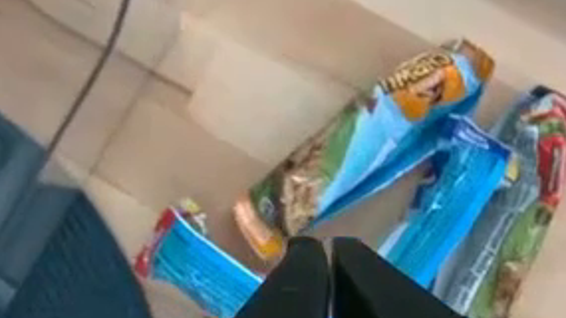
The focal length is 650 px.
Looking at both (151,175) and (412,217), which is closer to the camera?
(412,217)

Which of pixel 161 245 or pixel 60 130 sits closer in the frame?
pixel 161 245

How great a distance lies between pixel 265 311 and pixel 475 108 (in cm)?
23.2

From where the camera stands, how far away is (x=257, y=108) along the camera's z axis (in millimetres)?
302

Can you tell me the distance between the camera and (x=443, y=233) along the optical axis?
0.264 metres

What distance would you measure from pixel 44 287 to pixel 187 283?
0.240 feet

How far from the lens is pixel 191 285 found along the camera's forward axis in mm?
272

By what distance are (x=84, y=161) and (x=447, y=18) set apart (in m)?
0.182

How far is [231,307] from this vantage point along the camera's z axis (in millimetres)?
275

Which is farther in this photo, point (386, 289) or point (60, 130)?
point (60, 130)

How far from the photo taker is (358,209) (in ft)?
0.976

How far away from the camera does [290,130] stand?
0.301 metres

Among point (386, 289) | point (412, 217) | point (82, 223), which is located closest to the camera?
point (386, 289)

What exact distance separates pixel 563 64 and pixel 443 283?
115mm

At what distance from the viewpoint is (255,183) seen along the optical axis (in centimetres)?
30.0

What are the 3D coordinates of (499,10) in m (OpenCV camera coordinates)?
(0.101, -0.069, 0.302)

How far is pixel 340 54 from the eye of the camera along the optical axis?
0.992 feet

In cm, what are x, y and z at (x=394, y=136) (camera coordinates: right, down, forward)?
(4.9, -1.0, 28.6)

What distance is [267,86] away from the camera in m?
0.302

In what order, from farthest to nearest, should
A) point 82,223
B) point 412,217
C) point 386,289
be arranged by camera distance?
point 82,223 > point 412,217 > point 386,289

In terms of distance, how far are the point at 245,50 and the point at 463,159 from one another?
0.365 feet

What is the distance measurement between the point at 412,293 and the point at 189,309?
226mm

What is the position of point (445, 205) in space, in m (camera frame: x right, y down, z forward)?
(0.067, 0.019, 0.266)
